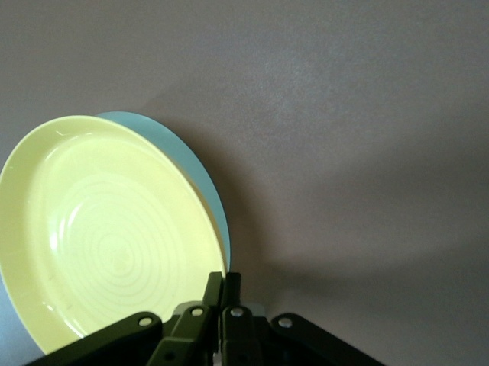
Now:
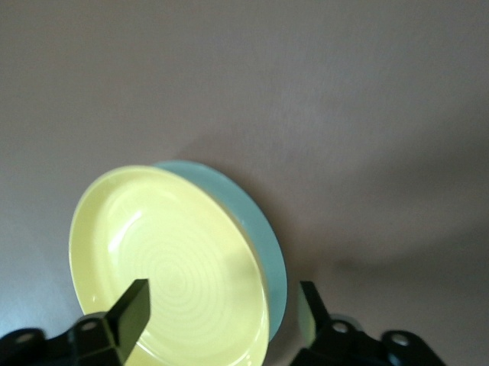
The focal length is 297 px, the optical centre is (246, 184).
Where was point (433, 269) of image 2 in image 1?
[377, 240]
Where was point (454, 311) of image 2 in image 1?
[394, 285]
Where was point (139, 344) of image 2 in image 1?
[73, 314]
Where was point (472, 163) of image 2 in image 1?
[424, 122]
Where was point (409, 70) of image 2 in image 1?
[366, 15]
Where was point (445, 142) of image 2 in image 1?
[397, 98]
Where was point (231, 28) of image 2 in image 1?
out of view
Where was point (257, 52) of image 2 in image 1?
out of view
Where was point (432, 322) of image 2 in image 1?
[372, 298]
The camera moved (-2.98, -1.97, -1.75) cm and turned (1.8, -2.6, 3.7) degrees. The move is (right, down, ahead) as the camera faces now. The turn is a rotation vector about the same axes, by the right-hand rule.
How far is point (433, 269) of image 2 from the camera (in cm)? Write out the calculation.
Match in image 1: (377, 240)
Lens distortion: small
Corrected for the turn = (377, 240) rotated by (-1.8, 2.6, -3.7) degrees = (398, 242)
Shift in x = 398 - 433 = -35 px
Pixels from centre = 398 - 246 = 152 px
Depth = (focal length × move right - pixels from centre × move ahead) / shift = (297 × (-2.98) - 152 × (-1.75)) / (-35) = (-885.06 - (-266)) / (-35) = -619.06 / (-35) = 17.7 cm
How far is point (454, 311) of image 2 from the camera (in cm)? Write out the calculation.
Match in image 1: (394, 285)
Lens distortion: small
Corrected for the turn = (394, 285) rotated by (-1.8, 2.6, -3.7) degrees = (420, 288)
Shift in x = 420 - 454 = -34 px
Pixels from centre = 420 - 246 = 174 px
Depth = (focal length × move right - pixels from centre × move ahead) / shift = (297 × (-2.98) - 174 × (-1.75)) / (-34) = (-885.06 - (-304.5)) / (-34) = -580.56 / (-34) = 17.1 cm
